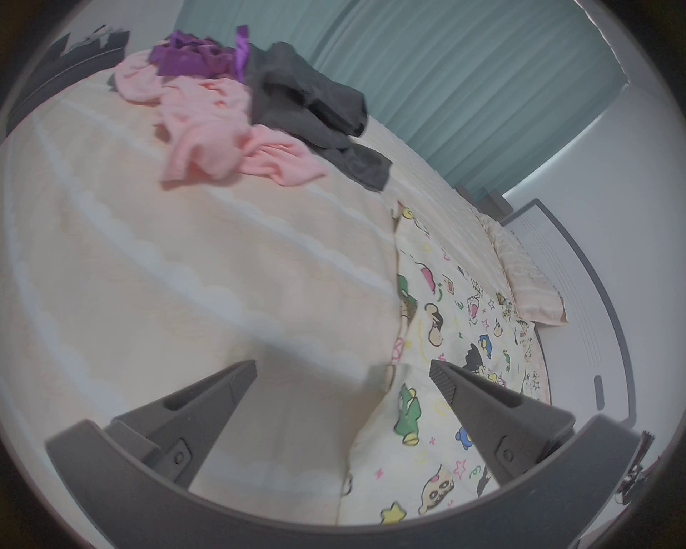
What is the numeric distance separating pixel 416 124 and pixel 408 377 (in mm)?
1518

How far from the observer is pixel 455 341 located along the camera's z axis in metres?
0.182

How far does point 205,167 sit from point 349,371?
0.180 metres

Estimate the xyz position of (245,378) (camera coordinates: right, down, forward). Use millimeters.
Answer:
(-47, 50, 76)

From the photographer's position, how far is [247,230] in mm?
123

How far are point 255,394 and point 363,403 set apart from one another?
6.9cm

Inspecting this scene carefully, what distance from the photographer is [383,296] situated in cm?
16.2

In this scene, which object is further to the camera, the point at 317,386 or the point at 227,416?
the point at 317,386

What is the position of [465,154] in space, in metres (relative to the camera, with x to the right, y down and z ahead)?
(0.950, -0.927, 1.099)

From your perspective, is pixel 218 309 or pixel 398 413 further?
pixel 398 413

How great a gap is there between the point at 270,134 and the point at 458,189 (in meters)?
1.676

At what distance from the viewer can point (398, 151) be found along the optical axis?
1.954ft

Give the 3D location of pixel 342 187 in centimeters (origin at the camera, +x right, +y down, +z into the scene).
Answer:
(0.1, -11.1, 22.1)

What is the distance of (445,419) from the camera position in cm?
12.7

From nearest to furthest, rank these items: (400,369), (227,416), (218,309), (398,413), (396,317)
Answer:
(227,416) < (218,309) < (398,413) < (400,369) < (396,317)

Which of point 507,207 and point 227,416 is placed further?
point 507,207

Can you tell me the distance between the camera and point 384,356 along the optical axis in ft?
0.437

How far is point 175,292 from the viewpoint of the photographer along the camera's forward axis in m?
0.079

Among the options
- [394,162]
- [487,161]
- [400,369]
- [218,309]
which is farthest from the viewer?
[487,161]

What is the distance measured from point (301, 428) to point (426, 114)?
158.9 centimetres

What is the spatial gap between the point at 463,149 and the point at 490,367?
1.555 m

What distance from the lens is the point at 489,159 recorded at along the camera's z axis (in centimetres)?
106.9

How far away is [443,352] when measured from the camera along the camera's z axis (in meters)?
0.161
